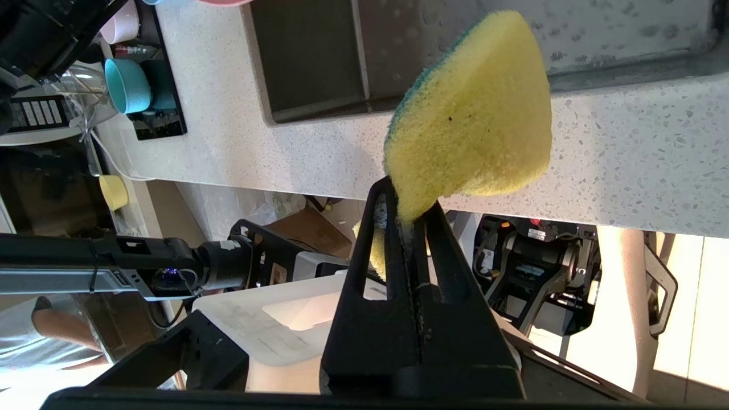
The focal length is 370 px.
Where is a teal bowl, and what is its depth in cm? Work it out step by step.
Position in the image: (127, 84)
Edges: (123, 59), (133, 112)
Span in the image = √((133 - 123)² + (112 - 59)²) = 54 px
True span ≈ 10.7 cm
Distance = focal length × true span / span in the image = 370 × 10.7 / 54 = 73.3 cm
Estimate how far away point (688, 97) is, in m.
0.224
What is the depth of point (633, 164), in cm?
25.2
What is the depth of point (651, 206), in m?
0.252
